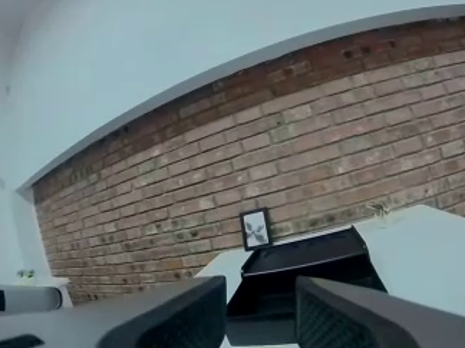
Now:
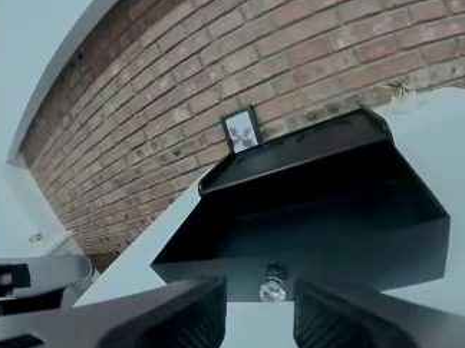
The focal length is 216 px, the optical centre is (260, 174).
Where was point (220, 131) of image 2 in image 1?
[237, 223]
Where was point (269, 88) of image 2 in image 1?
[282, 196]
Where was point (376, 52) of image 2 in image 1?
[366, 177]
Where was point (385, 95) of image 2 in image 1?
[370, 211]
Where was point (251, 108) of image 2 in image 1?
[266, 209]
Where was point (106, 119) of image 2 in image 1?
[135, 189]
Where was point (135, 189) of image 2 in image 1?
[143, 257]
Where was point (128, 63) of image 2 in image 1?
[169, 151]
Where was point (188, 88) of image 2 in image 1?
[217, 184]
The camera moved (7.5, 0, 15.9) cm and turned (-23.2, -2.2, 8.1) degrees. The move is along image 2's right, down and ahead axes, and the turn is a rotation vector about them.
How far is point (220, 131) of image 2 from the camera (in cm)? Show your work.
Match in image 1: (237, 223)
Lens distortion: small
Without the rotation = (237, 223) rotated by (23.2, 2.2, -8.1) degrees = (246, 137)
Parallax in x = 246 - 220 = 26 px
Pixels from centre = 246 - 260 = -14 px
Depth = (focal length × move right - pixels from centre × move ahead) / parallax = (216 × 7.5 - (-14) × 15.9) / 26 = (1620 - (-222.6)) / 26 = 1842.6 / 26 = 70.9 cm
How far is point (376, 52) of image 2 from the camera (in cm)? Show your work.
Match in image 1: (366, 177)
Lens distortion: too large to triangulate
Depth by eye ≈ 49.0 cm
